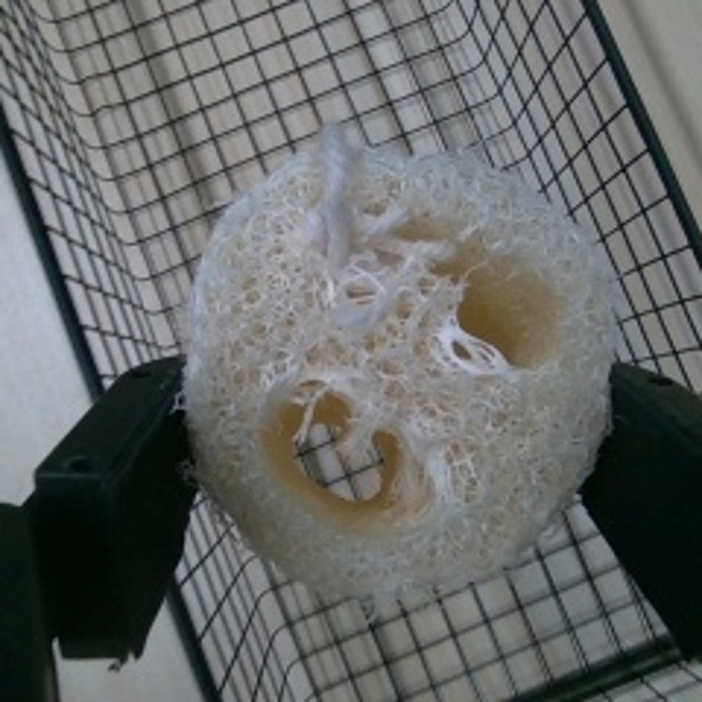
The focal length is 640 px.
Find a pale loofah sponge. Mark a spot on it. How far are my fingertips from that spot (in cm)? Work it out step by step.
Where the fingertips would meet: at (376, 387), depth ≈ 11.2 cm
Pale loofah sponge: at (402, 323), depth ≈ 7.0 cm
Forward = object depth − fingertip depth = 7.0 − 11.2 = -4.2 cm
Right of the fingertips ≈ -0.1 cm
Down from the fingertips ≈ -1.0 cm
Total distance = √(forward² + right² + down²) = √((-4.2)² + (-0.1)² + (-1.0)²) = 4.3 cm
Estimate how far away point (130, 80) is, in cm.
23.6
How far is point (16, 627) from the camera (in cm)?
5.0
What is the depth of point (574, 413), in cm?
7.3
